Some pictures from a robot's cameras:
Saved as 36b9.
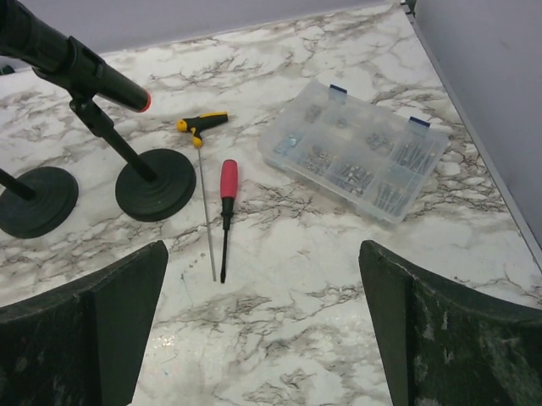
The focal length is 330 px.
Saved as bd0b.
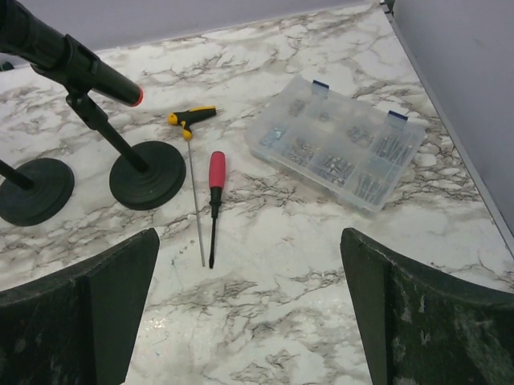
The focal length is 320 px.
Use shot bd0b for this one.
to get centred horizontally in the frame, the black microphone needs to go right.
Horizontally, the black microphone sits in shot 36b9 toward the left.
